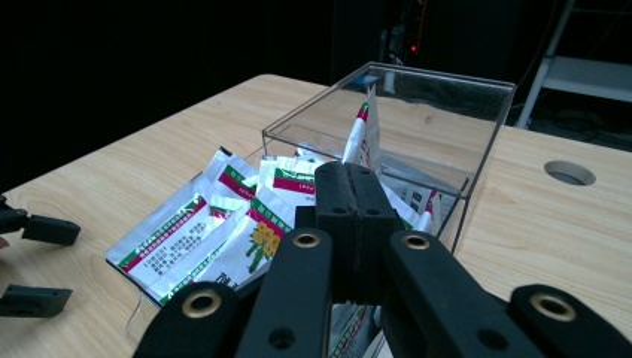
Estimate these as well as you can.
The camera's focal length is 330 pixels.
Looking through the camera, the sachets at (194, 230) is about 19 cm away.
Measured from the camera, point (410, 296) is 6 cm away.
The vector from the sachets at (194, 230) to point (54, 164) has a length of 96 cm.
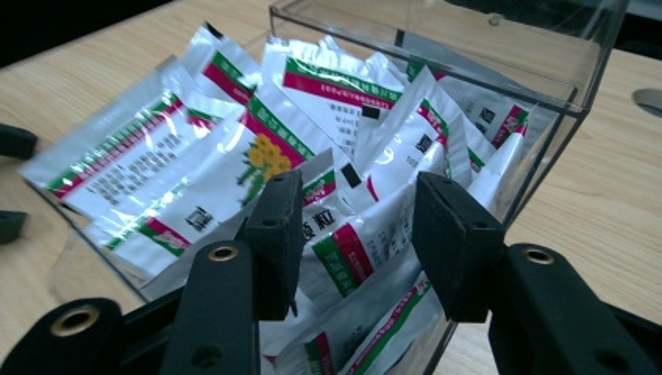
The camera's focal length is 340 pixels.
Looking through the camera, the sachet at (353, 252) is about 10 cm away.
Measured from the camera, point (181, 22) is 40 cm away.
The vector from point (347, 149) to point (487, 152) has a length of 7 cm.
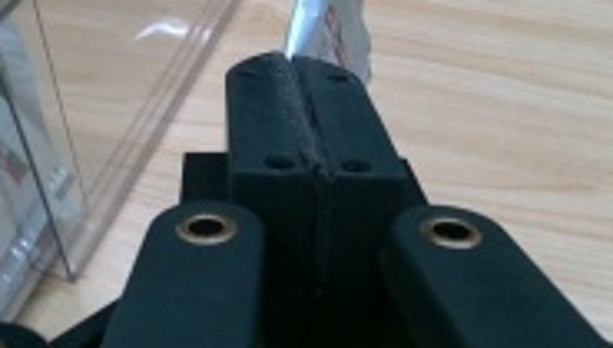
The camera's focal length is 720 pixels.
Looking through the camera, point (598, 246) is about 27 cm away.
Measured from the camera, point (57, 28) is 19 cm away.
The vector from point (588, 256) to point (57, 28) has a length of 19 cm.
